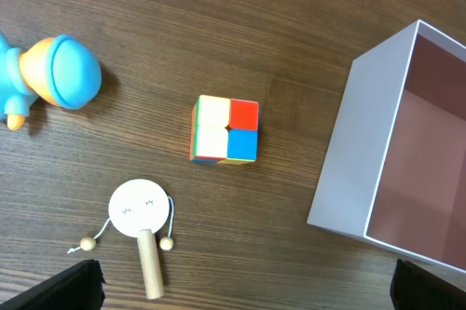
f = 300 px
Operator: quick check: the small wooden rattle drum at x=142, y=214 left or right of the tool tip
Robot: Going by the photo, left.
Operator: Gripper aimed at the colour cube at x=226, y=129, within 0.87cm?
Robot: no
Operator: What forward distance along the tool axis separates the fingertips from the colour cube at x=226, y=129? Roughly is fine.
Robot: Approx. 16cm.
Operator: How far away from the viewer does the small wooden rattle drum at x=142, y=214 sit? Roughly is fine.
Robot: Around 26cm.
